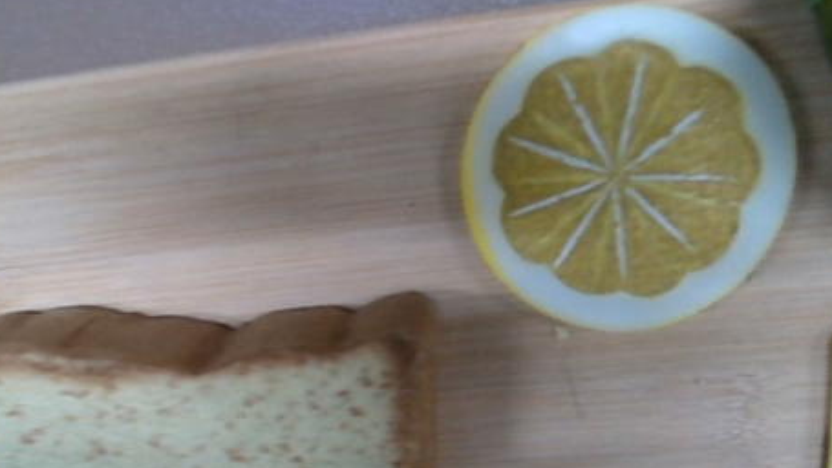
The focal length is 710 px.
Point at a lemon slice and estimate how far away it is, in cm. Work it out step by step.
Pixel: (631, 152)
Edge pixels: (463, 168), (794, 168)
Size in the image = 794 - 463 = 331 px
Actual size: about 5.9 cm
Depth = focal length * actual size / size in the image = 710 * 5.9 / 331 = 12.7 cm
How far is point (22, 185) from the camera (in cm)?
14.2
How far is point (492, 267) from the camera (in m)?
0.137
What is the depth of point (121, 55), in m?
0.141
